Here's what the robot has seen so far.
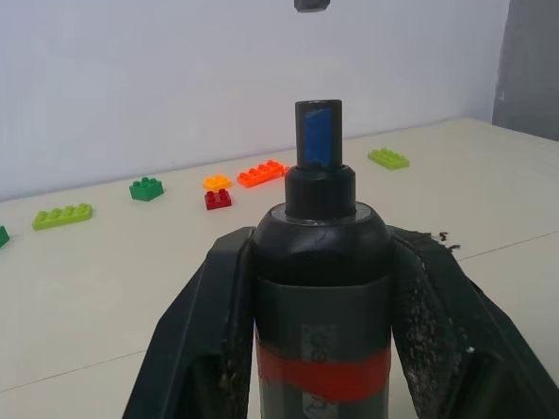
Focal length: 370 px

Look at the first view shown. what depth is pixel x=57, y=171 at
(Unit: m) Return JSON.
{"estimate_m": 0.566}

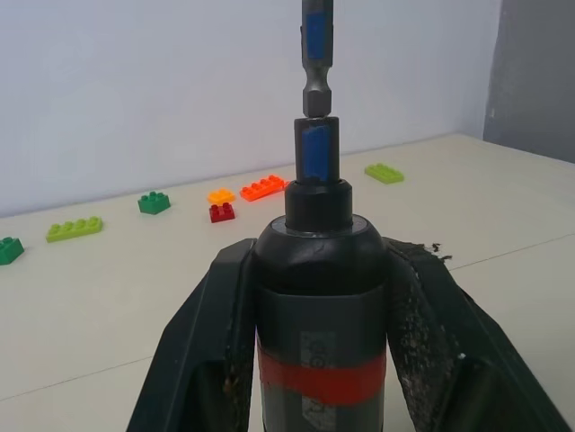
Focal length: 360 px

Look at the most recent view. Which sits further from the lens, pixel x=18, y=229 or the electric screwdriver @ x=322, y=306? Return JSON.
{"estimate": "pixel x=18, y=229"}

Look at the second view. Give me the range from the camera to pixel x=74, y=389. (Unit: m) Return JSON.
{"estimate_m": 0.236}

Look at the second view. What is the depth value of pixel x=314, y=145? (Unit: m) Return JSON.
{"estimate_m": 0.081}

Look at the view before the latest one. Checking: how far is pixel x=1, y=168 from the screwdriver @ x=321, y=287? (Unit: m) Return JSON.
{"estimate_m": 0.627}

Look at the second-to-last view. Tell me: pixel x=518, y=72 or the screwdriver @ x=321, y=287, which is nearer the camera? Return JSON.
{"estimate": "screwdriver @ x=321, y=287"}

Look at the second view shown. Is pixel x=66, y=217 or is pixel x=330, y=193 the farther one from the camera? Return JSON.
{"estimate": "pixel x=66, y=217"}

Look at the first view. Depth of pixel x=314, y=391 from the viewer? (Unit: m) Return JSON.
{"estimate_m": 0.084}

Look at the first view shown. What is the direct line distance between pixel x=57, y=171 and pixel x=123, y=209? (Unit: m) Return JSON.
{"estimate_m": 0.165}

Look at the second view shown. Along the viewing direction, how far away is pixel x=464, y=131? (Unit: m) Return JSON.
{"estimate_m": 0.758}

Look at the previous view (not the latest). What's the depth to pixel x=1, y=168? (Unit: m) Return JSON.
{"estimate_m": 0.542}

